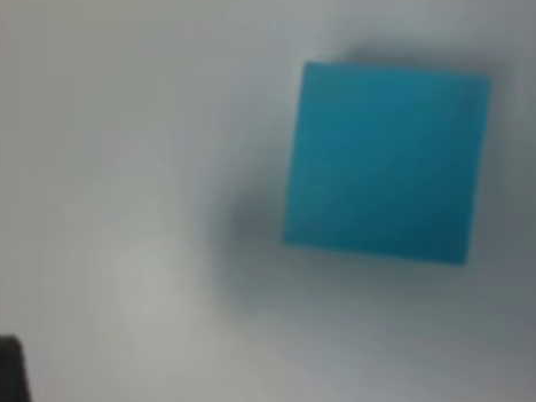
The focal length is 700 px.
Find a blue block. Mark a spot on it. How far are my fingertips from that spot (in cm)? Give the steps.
Where the fingertips would meet: at (283, 360), depth ≈ 12.0 cm
Blue block: at (389, 139), depth ≈ 15.0 cm
Forward = object depth − fingertip depth = 15.0 − 12.0 = 3.0 cm
Right of the fingertips ≈ 2.3 cm
Down from the fingertips ≈ -4.0 cm
Total distance = √(forward² + right² + down²) = √(3.0² + 2.3² + (-4.0)²) = 5.5 cm
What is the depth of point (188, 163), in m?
0.198
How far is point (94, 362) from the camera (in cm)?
20.2
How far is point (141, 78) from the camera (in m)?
0.200
